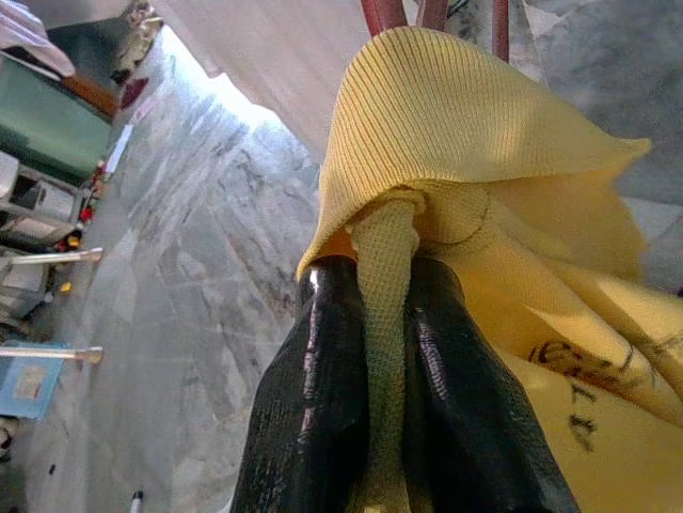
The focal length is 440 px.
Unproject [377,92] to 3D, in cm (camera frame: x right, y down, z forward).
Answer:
(0.6, -3.1, 8.2)

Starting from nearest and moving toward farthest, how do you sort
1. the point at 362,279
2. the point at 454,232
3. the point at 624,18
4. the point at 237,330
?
1. the point at 362,279
2. the point at 454,232
3. the point at 624,18
4. the point at 237,330

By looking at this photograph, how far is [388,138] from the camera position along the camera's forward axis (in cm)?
8.0

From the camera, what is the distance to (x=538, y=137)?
103mm

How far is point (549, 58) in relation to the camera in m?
0.967

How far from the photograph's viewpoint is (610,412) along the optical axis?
10.3cm

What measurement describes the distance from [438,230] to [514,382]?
40 mm

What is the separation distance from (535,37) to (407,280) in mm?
1148

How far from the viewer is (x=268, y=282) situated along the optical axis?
1.196 meters

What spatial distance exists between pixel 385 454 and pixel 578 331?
0.067 meters

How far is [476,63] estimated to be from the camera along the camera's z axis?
91mm

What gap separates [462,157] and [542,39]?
111.4 centimetres

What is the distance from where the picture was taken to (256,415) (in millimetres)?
61

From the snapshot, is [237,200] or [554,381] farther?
[237,200]

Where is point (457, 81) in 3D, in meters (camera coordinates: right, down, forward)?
(0.023, -0.036, 0.088)

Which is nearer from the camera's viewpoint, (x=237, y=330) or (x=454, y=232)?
(x=454, y=232)

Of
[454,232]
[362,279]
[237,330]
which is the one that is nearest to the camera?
[362,279]

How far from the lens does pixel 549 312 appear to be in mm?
107

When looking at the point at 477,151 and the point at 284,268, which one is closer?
the point at 477,151

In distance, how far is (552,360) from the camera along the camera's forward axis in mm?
111

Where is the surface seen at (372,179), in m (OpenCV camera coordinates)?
(0.005, -0.014, 0.079)

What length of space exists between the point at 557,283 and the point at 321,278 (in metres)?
0.066

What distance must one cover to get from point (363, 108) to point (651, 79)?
102.6 cm
